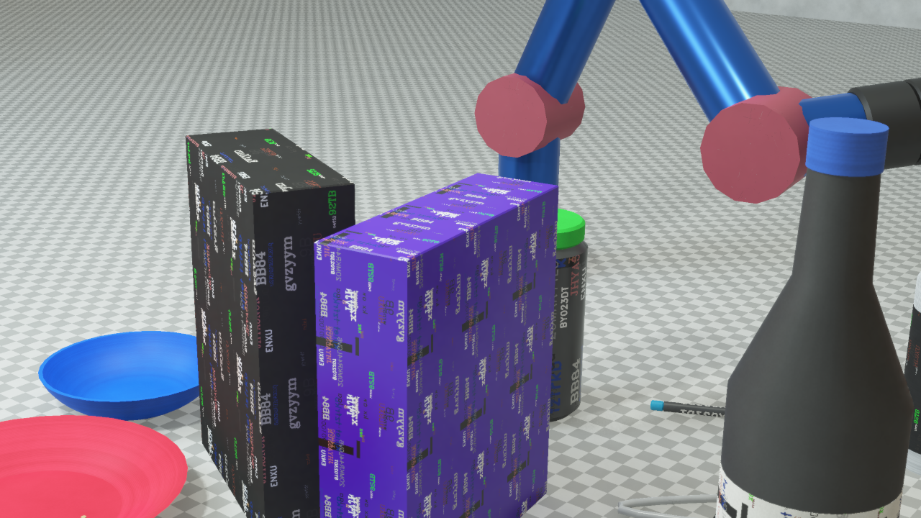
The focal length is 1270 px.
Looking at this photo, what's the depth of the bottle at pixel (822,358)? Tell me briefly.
Depth: 50.4 centimetres.

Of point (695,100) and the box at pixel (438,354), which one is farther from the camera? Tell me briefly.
Point (695,100) is more distant.

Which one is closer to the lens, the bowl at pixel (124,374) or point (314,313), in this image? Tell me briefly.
Should be point (314,313).

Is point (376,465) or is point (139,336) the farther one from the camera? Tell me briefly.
My answer is point (139,336).

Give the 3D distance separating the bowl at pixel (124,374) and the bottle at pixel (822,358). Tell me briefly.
That's roughly 63.5 centimetres.

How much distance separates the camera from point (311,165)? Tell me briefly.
Point (311,165) sits about 75.4 centimetres away.

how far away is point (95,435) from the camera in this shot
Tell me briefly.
Approximately 86.4 centimetres.

